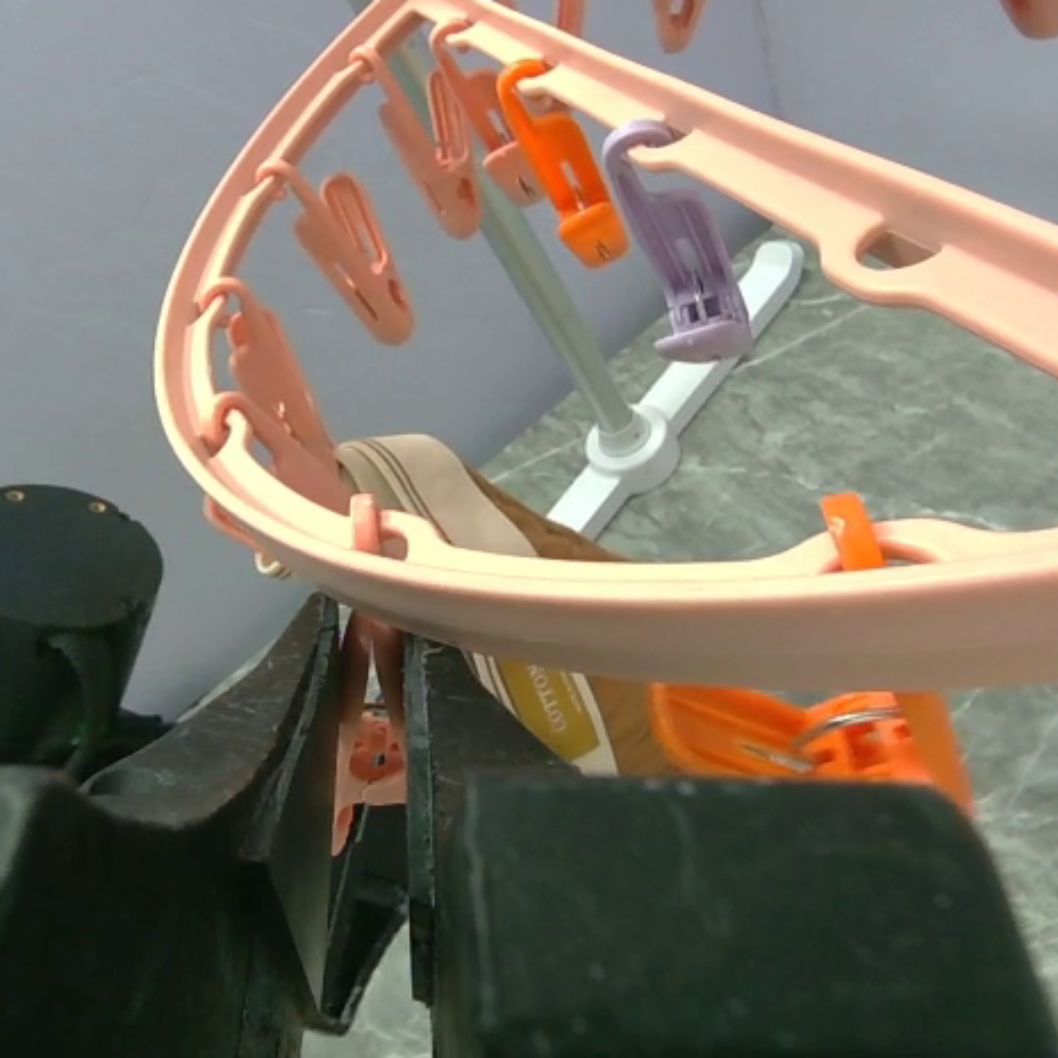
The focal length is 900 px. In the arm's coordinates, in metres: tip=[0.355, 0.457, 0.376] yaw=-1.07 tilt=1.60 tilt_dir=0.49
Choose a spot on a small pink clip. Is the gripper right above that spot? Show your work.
Small pink clip: at (374, 729)
Going straight down, the gripper lands at: (376, 618)
Error right in the image ≈ -0.006 m
Error up in the image ≈ -0.014 m
Image right, in the arm's axes = (cos(yaw), sin(yaw)) = (cos(-1.07), sin(-1.07)) = (0.480, -0.877)
Image up, in the arm's axes = (-sin(yaw), cos(yaw)) = (0.877, 0.480)
Move = error right × image right + error up × image up = -0.006 × (0.480, -0.877) + (-0.014) × (0.877, 0.480) = (-0.015, -0.001) m
New position = tip + move = (0.355, 0.457) + (-0.015, -0.001) = (0.340, 0.456) m
Length of the move = √((-0.015)² + (-0.001)²) = 0.015 m
Lined up (within 0.02 m)? 0.015 < 0.02, so yes
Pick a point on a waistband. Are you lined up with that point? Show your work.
Waistband: at (449, 478)
Going straight down, the gripper lands at: (376, 618)
Error right in the image ≈ 0.000 m
Error up in the image ≈ 0.057 m
Image right, in the arm's axes = (cos(yaw), sin(yaw)) = (cos(-1.07), sin(-1.07)) = (0.480, -0.877)
Image up, in the arm's axes = (-sin(yaw), cos(yaw)) = (0.877, 0.480)
Move = error right × image right + error up × image up = 0.000 × (0.480, -0.877) + 0.057 × (0.877, 0.480) = (0.050, 0.027) m
New position = tip + move = (0.355, 0.457) + (0.050, 0.027) = (0.405, 0.484) m
Length of the move = √(0.050² + 0.027²) = 0.057 m
Lined up (within 0.02 m)? 0.057 ≥ 0.02, so no
